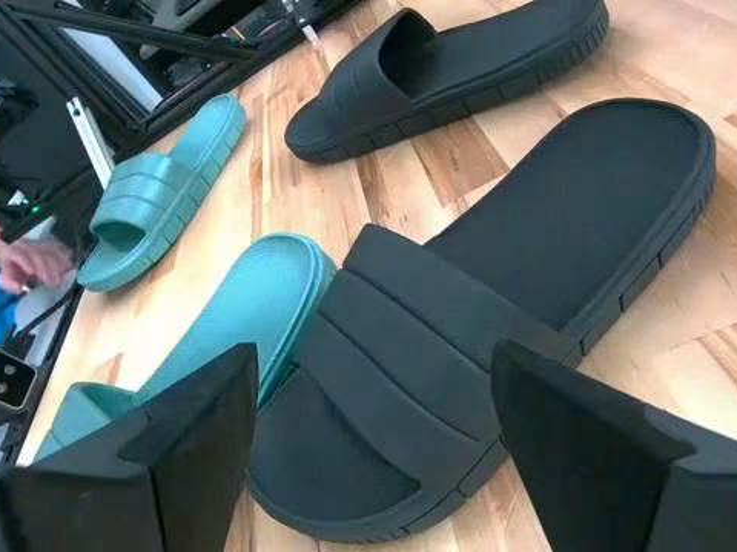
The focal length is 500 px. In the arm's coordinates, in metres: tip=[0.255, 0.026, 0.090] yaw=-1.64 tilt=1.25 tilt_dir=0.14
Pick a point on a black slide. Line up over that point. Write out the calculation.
Black slide: pixel (380, 450)
Spot straight below the gripper: (528, 526)
Gap right in the picture ≈ -0.033 m
Gap up in the picture ≈ 0.017 m
Picture right, in the arm's axes = (cos(yaw), sin(yaw)) = (cos(-1.64), sin(-1.64)) = (-0.069, -0.998)
Picture up, in the arm's axes = (-sin(yaw), cos(yaw)) = (0.998, -0.069)
Move = gap right * picture right + gap up * picture up = -0.033 * (-0.069, -0.998) + 0.017 * (0.998, -0.069) = (0.019, 0.032) m
Goal = tip + move = (0.255, 0.026) + (0.019, 0.032) = (0.274, 0.058) m
Distance to move = sqrt(0.019^2 + 0.032^2) = 0.037 m
Already lined up (within 0.02 m)? 0.037 >= 0.02, so no
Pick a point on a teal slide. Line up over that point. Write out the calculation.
Teal slide: pixel (161, 183)
Spot straight below the gripper: (528, 526)
Gap right in the picture ≈ -0.226 m
Gap up in the picture ≈ 0.321 m
Picture right, in the arm's axes = (cos(yaw), sin(yaw)) = (cos(-1.64), sin(-1.64)) = (-0.069, -0.998)
Picture up, in the arm's axes = (-sin(yaw), cos(yaw)) = (0.998, -0.069)
Move = gap right * picture right + gap up * picture up = -0.226 * (-0.069, -0.998) + 0.321 * (0.998, -0.069) = (0.336, 0.203) m
Goal = tip + move = (0.255, 0.026) + (0.336, 0.203) = (0.591, 0.229) m
Distance to move = sqrt(0.336^2 + 0.203^2) = 0.393 m
Already lined up (within 0.02 m)? 0.393 >= 0.02, so no
